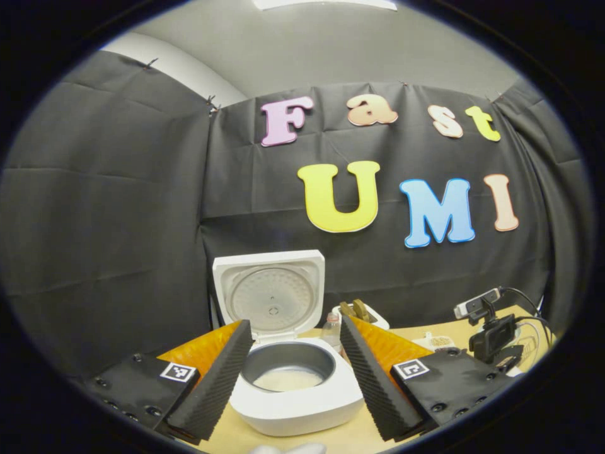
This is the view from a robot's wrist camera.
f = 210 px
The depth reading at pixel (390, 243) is 0.78m.
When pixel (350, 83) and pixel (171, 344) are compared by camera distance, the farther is pixel (350, 83).
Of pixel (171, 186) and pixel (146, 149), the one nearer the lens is pixel (146, 149).
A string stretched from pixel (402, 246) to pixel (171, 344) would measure 1.11m.
